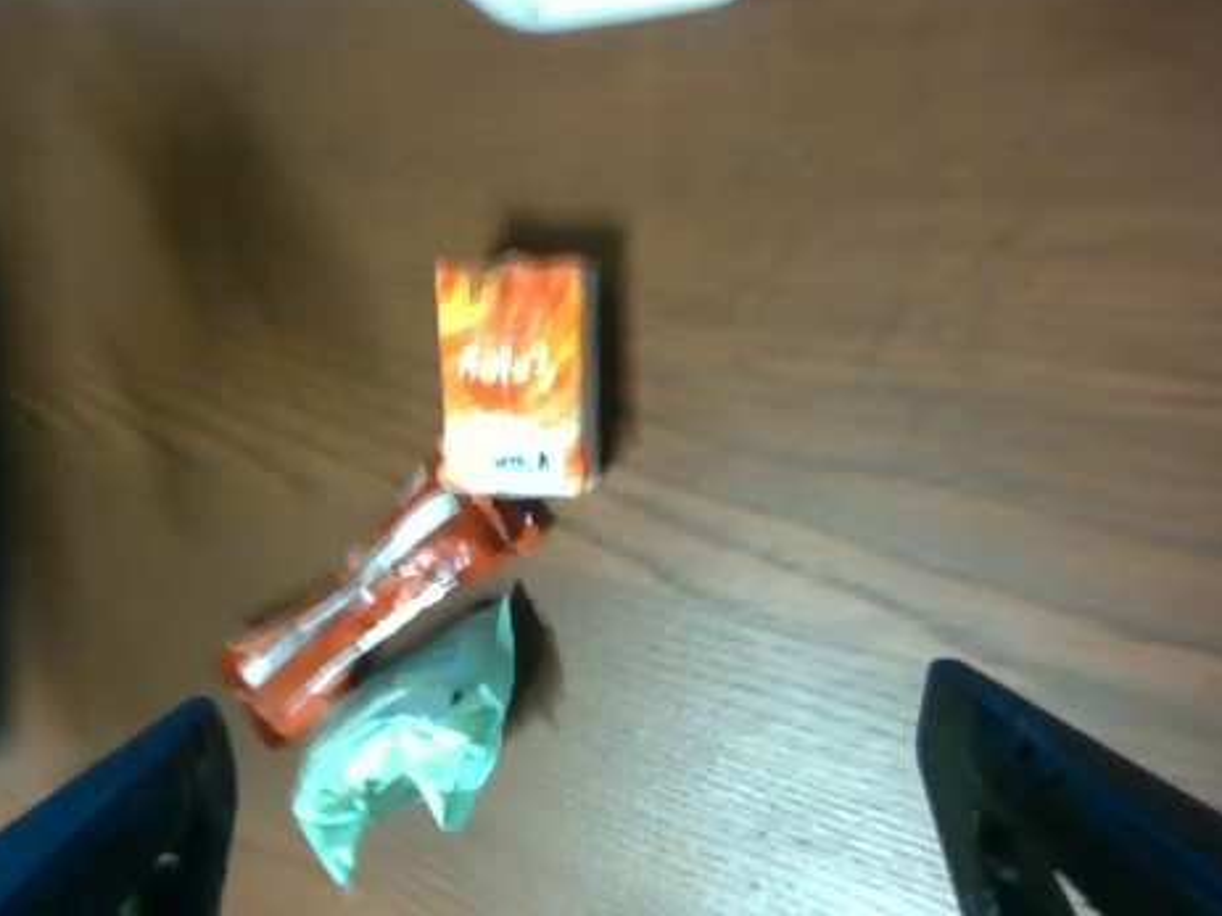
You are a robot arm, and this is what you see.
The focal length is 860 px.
The breadth of the packet at (515, 307) is about 5.0 centimeters.
The maximum extent of the packet at (515, 307) is roughly 7.5 centimeters.
By my estimate, the green pouch at (405, 748) is 29.1 centimeters from the camera.
The z-distance from the camera to the packet at (515, 307) is 26.7 centimeters.
